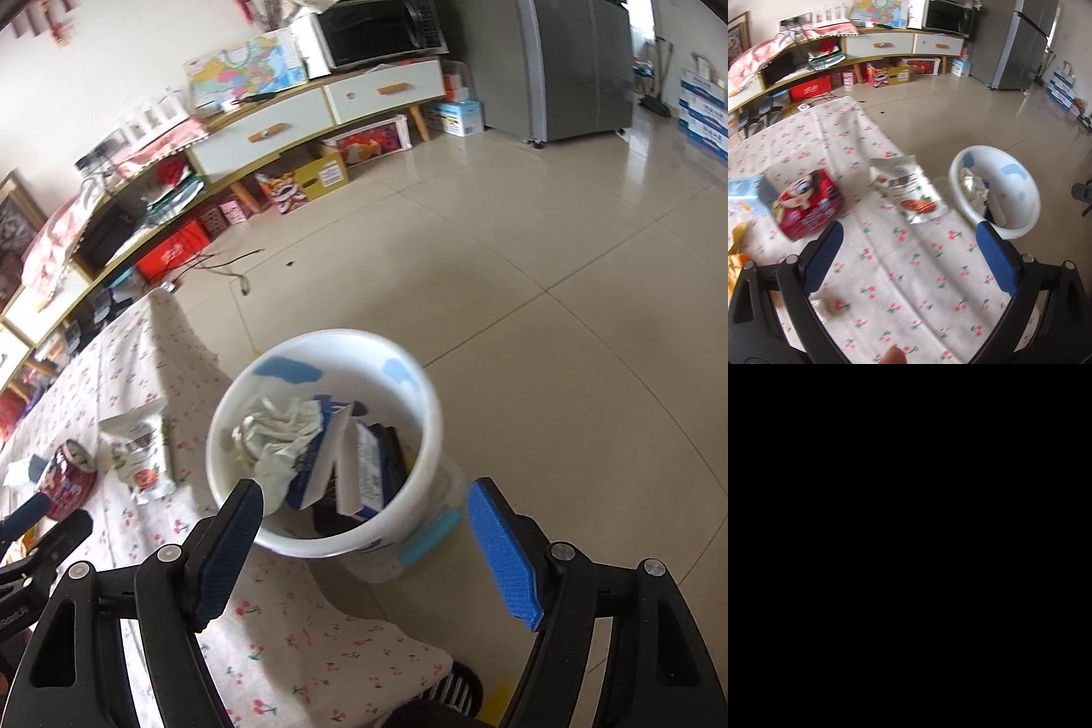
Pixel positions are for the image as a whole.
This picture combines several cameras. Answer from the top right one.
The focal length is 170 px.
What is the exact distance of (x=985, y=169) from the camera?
358 millimetres

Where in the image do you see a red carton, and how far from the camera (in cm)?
(809, 204), 15.6 cm

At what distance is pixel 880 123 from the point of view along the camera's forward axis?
79.8 centimetres

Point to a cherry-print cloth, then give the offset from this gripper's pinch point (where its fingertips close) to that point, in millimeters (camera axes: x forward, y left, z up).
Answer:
[887,266], offset (39, 23, -61)

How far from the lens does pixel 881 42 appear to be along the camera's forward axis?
0.821 meters

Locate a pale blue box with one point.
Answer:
[741, 193]

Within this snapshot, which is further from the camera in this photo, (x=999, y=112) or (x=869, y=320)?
(x=999, y=112)

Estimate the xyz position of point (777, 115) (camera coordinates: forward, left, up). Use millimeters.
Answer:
(785, 836, 406)

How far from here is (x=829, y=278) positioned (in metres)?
0.153

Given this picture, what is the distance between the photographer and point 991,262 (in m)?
0.083

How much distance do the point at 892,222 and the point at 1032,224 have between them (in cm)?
22.5

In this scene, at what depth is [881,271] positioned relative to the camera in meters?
0.166

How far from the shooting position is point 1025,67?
3.759 feet

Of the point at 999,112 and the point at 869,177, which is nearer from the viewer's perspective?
the point at 869,177

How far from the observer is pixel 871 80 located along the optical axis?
3.272ft

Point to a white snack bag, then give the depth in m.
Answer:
(908, 190), 0.230 m

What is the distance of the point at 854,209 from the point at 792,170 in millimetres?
128

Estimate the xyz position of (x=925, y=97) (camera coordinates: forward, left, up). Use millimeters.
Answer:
(1000, -101, 537)

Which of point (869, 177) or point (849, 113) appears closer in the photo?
point (869, 177)

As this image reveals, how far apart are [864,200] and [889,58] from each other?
1.358 m

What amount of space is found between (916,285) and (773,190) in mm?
215
